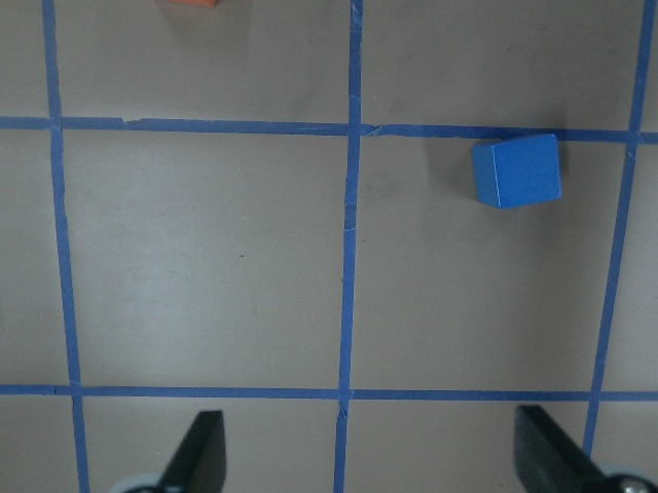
<question>Can you tell how far the surface at (369,41) is from the camera?</question>
<answer>15.1 inches</answer>
<question>What's the camera depth reading for the surface at (510,356)?</question>
<answer>17.3 inches</answer>
<question>What's the distance to the surface at (461,46) from the camera position?</question>
<answer>15.2 inches</answer>
